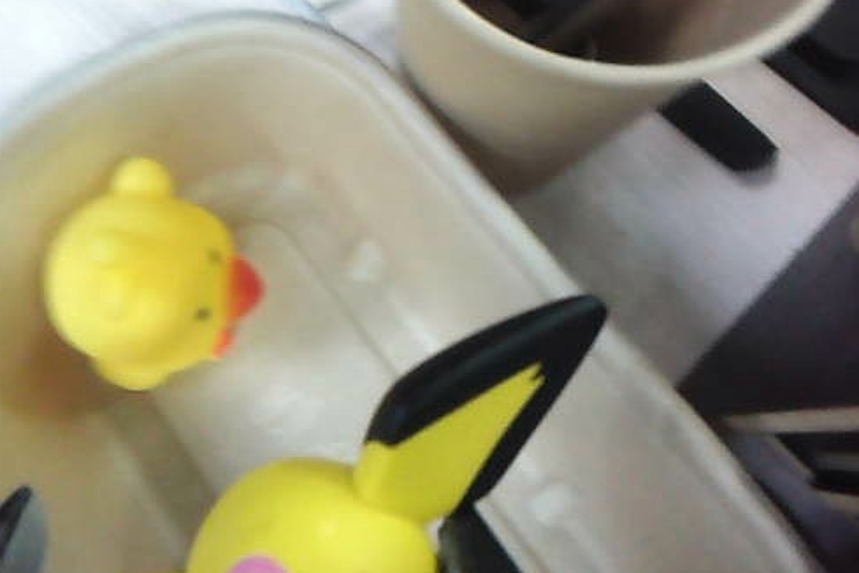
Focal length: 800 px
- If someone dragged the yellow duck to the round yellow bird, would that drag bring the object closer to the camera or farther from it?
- closer
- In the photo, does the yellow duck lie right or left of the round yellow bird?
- left
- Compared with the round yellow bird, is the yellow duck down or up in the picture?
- up
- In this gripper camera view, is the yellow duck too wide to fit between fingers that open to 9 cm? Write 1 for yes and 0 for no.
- 0
